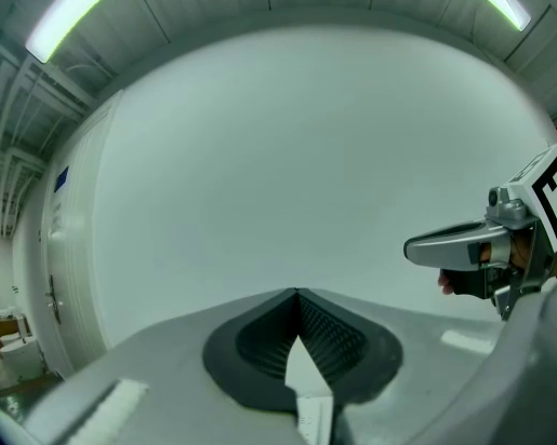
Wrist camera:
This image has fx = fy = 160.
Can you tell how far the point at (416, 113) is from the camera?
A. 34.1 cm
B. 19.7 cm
A
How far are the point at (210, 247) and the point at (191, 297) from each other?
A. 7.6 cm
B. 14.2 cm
B
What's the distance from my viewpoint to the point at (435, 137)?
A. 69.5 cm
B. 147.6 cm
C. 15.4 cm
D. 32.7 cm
D
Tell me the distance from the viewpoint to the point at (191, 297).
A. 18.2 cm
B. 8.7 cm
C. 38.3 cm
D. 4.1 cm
C
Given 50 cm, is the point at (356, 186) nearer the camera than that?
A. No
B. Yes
B
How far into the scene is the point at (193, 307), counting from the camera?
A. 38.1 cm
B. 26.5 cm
A
